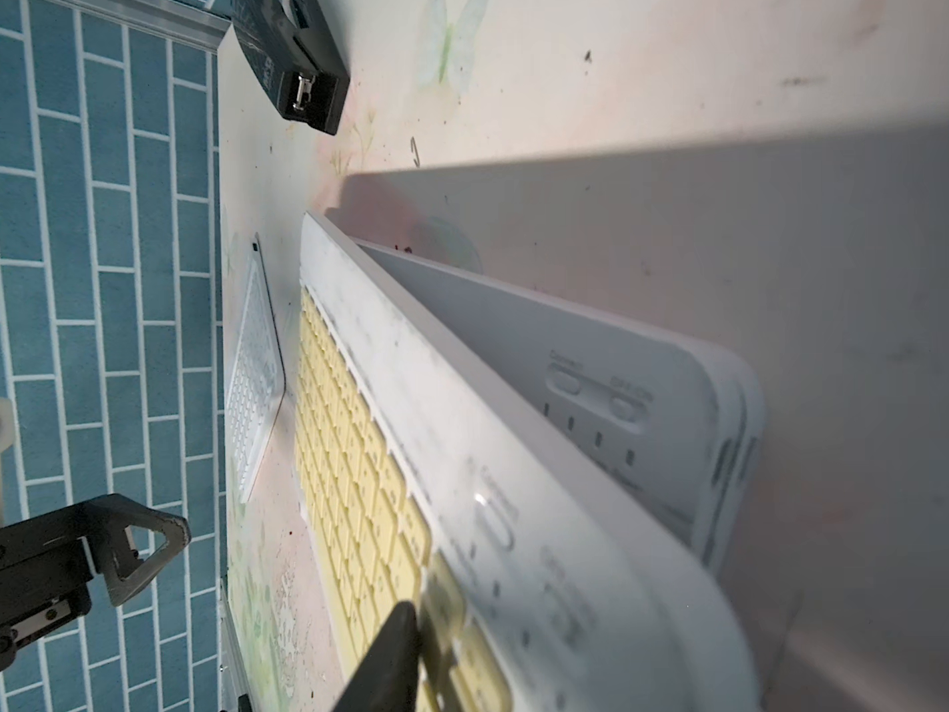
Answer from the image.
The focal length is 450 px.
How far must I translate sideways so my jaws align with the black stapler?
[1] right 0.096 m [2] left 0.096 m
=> [2]
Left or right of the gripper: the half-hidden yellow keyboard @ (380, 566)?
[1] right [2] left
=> [2]
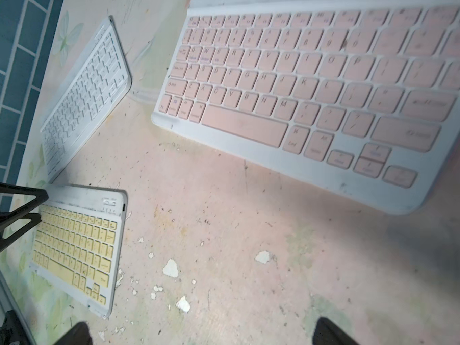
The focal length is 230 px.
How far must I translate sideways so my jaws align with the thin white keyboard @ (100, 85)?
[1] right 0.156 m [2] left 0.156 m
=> [2]
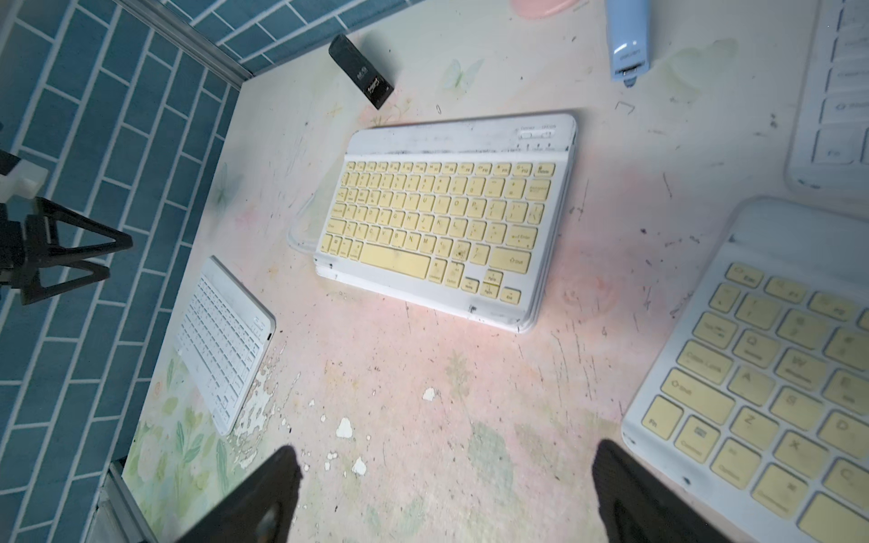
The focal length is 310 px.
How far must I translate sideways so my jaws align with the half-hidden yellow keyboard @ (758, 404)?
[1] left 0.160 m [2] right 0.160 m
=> [2]
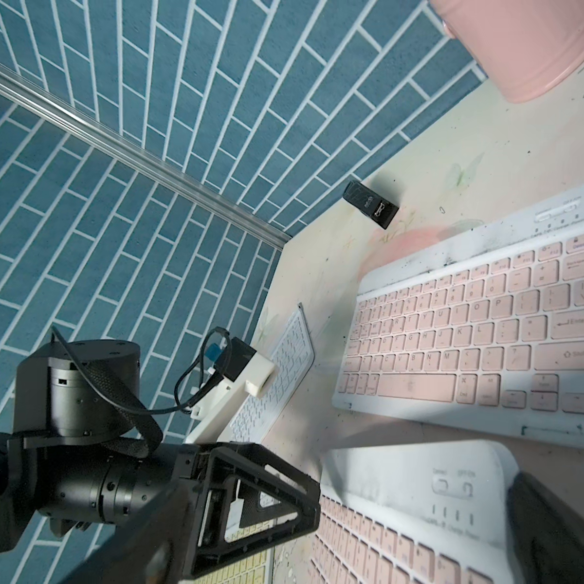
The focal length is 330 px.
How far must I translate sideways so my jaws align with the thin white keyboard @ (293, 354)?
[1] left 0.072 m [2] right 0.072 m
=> [1]
